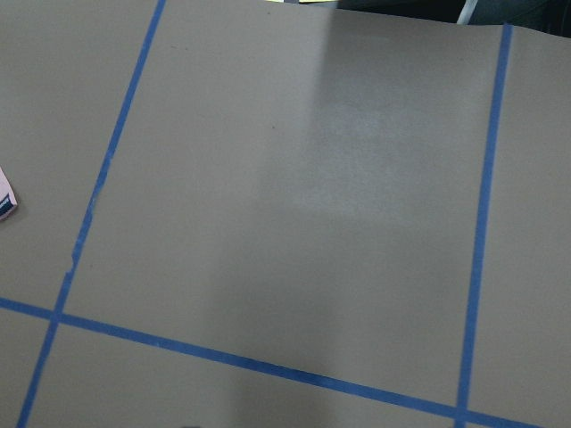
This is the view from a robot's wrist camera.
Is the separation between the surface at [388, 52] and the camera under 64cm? Yes.
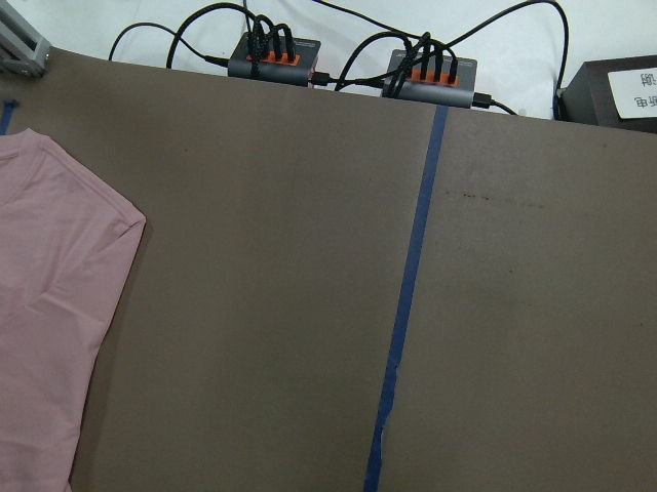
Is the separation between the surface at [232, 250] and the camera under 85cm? Yes.
